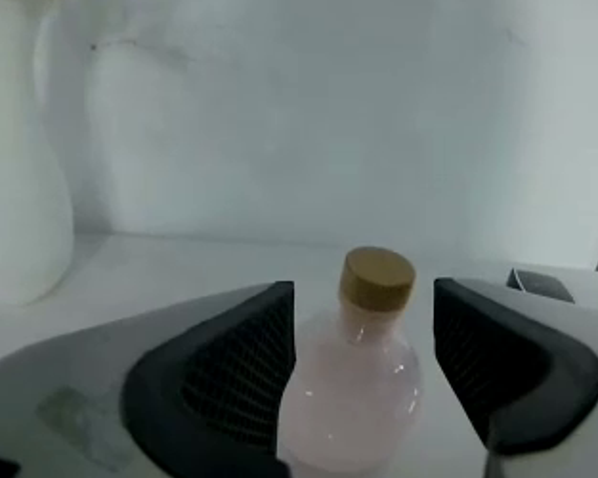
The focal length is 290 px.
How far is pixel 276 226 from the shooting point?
308mm

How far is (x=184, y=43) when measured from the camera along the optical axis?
200 mm

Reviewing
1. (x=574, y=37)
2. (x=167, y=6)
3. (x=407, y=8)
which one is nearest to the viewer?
(x=167, y=6)

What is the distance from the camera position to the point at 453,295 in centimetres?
8.2

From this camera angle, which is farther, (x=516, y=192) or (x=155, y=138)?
(x=516, y=192)

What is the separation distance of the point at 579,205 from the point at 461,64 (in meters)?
0.521

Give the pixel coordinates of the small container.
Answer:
[356,377]

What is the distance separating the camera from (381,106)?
0.262m

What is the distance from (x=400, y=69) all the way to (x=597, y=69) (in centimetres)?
48.5

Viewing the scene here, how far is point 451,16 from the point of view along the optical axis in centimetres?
22.0

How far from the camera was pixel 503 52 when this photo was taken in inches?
9.92

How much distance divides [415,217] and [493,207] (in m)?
0.152

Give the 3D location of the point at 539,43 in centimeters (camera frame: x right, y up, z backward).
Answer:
(34.1, 25.9, -25.3)

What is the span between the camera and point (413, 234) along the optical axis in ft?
1.178

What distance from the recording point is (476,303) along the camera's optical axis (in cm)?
7.3

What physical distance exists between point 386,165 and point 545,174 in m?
0.339

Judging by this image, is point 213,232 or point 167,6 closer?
point 167,6

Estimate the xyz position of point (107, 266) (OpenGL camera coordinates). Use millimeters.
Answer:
(-153, -29, -228)
